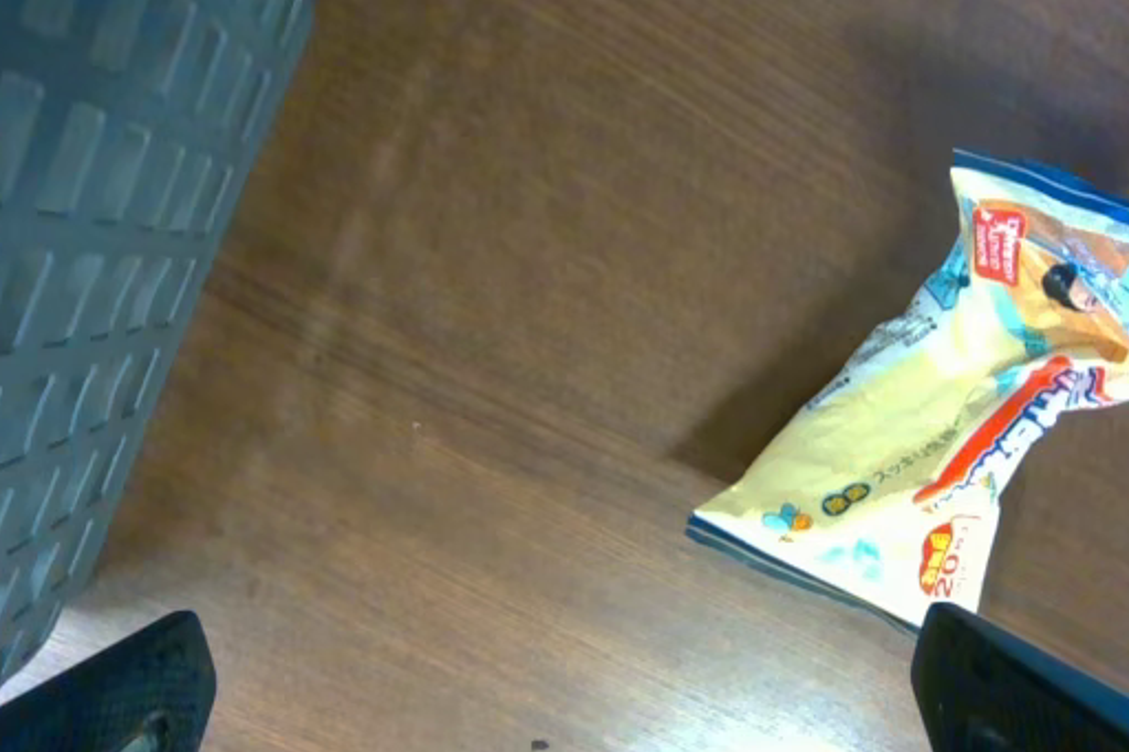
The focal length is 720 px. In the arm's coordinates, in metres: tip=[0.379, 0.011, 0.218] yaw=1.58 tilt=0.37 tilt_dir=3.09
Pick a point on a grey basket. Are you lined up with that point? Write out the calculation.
Grey basket: pixel (69, 109)
Spot straight below the gripper: (553, 425)
Gap right in the image ≈ -0.108 m
Gap up in the image ≈ 0.091 m
Image right, in the arm's axes = (cos(yaw), sin(yaw)) = (cos(1.58), sin(1.58)) = (-0.009, 1.000)
Image up, in the arm's axes = (-sin(yaw), cos(yaw)) = (-1.000, -0.009)
Move = gap right · image right + gap up · image up = -0.108 · (-0.009, 1.000) + 0.091 · (-1.000, -0.009) = (-0.090, -0.109) m
Goal = tip + move = (0.379, 0.011) + (-0.090, -0.109) = (0.289, -0.098) m
Length of the move = √((-0.090)² + (-0.109)²) = 0.141 m
Lined up (within 0.02 m)? 0.141 ≥ 0.02, so no
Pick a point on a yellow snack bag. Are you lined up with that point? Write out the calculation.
Yellow snack bag: pixel (1079, 303)
Spot straight below the gripper: (553, 425)
Gap right in the image ≈ 0.173 m
Gap up in the image ≈ 0.052 m
Image right, in the arm's axes = (cos(yaw), sin(yaw)) = (cos(1.58), sin(1.58)) = (-0.009, 1.000)
Image up, in the arm's axes = (-sin(yaw), cos(yaw)) = (-1.000, -0.009)
Move = gap right · image right + gap up · image up = 0.173 · (-0.009, 1.000) + 0.052 · (-1.000, -0.009) = (-0.054, 0.173) m
Goal = tip + move = (0.379, 0.011) + (-0.054, 0.173) = (0.325, 0.184) m
Length of the move = √((-0.054)² + 0.173²) = 0.181 m
Lined up (within 0.02 m)? 0.181 ≥ 0.02, so no
